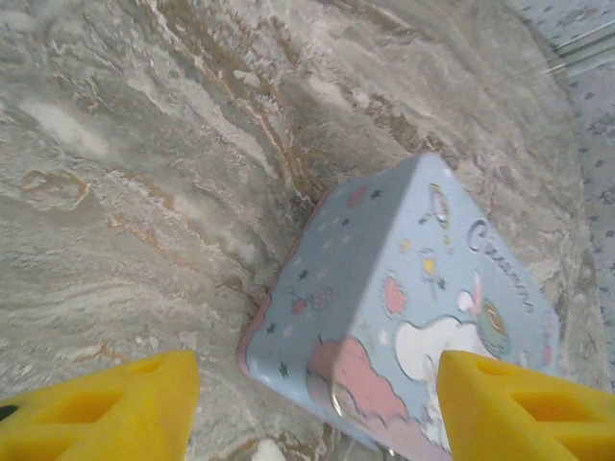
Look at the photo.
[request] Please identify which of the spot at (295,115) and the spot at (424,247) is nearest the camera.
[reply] the spot at (424,247)
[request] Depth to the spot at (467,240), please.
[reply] 19.1 centimetres
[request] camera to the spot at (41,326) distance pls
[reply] 14.1 centimetres
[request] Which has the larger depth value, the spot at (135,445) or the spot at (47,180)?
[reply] the spot at (47,180)
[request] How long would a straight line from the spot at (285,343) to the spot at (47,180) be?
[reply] 11.7 centimetres
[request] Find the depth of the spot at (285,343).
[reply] 16.0 centimetres
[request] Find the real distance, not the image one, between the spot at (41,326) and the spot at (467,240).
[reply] 19.2 centimetres
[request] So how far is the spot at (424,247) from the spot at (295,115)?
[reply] 11.8 centimetres
